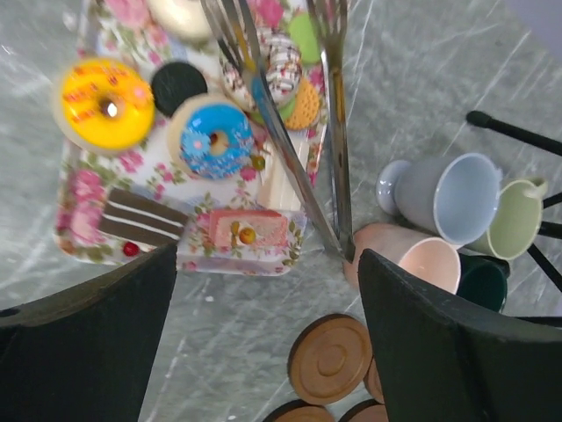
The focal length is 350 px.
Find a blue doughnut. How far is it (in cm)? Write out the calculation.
Position in the image: (212, 119)
Edges: (216, 104), (216, 178)
Size in pixels = 178 - 104 = 74 px
Actual size ≈ 5.9 cm
Distance from the camera = focal length · actual size / size in pixels = 350 · 5.9 / 74 = 27.9 cm
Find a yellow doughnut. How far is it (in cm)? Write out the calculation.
Position in the image: (102, 100)
Edges: (70, 140), (136, 73)
Size in pixels = √((136 - 70)² + (140 - 73)²) = 94 px
Actual size ≈ 6.7 cm
Distance from the camera = focal length · actual size / size in pixels = 350 · 6.7 / 94 = 24.9 cm
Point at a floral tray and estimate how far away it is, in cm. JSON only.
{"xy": [116, 31], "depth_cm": 26.5}
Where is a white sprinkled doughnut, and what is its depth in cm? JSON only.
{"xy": [282, 53], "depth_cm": 27.3}
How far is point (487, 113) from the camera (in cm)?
44.1
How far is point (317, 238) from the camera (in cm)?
37.2
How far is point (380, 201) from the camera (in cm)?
39.4
